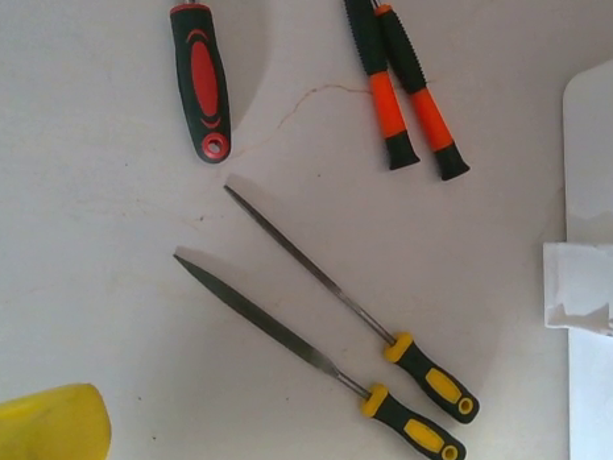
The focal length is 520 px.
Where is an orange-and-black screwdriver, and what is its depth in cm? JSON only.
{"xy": [400, 50], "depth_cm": 25.9}
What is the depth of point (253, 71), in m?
0.241
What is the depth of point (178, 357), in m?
0.226
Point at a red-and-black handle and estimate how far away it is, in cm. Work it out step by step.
Position in the image: (203, 90)
Endpoints: (186, 4), (218, 162)
Size in pixels = √((218 - 186)² + (162 - 4)²) = 161 px
Real size ≈ 6.7 cm
Distance = focal length × real size / size in pixels = 520 × 6.7 / 161 = 21.6 cm
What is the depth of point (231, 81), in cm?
23.7
